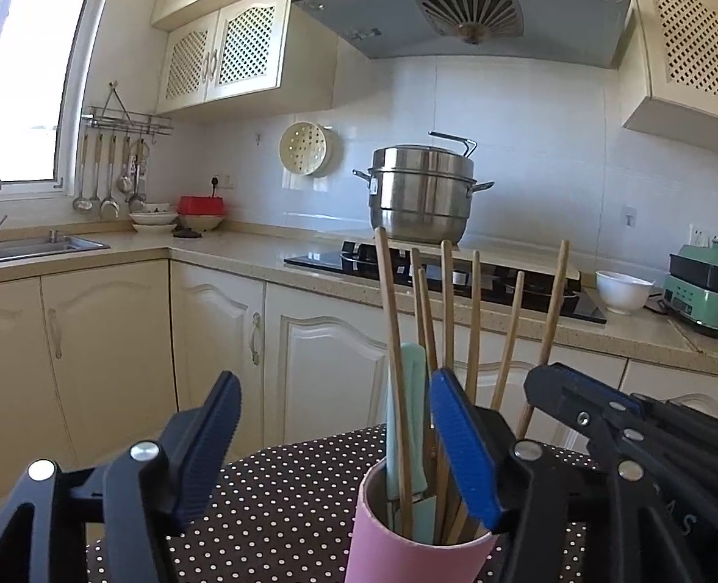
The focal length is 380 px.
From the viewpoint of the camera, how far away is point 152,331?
103.3 centimetres

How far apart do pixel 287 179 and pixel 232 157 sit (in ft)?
1.159

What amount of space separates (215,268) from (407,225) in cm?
51.9

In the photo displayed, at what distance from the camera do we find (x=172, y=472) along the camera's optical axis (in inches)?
2.82

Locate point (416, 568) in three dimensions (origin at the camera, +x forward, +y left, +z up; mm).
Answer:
(141, -30, -131)

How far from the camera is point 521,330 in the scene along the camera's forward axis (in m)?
0.636

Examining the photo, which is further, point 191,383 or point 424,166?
point 191,383

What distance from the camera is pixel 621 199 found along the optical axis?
94.7cm

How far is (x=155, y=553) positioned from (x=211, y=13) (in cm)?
173.6

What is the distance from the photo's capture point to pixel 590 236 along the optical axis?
101.9cm

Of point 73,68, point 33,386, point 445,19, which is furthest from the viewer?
point 73,68

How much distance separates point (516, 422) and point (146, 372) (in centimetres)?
104.5

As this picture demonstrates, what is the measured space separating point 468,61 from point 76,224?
63.18 inches

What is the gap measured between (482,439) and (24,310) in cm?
100.3

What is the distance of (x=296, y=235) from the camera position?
59.20 inches

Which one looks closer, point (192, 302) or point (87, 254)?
point (87, 254)

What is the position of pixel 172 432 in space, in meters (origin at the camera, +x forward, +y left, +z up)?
(0.086, 0.049, -0.038)

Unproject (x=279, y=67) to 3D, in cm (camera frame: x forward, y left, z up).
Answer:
(106.3, 25.4, 74.2)

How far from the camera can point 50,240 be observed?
1004mm

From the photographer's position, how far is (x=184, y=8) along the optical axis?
109.6 centimetres

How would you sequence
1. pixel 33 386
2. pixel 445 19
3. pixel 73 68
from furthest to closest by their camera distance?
pixel 73 68
pixel 445 19
pixel 33 386

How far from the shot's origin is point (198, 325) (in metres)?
1.035
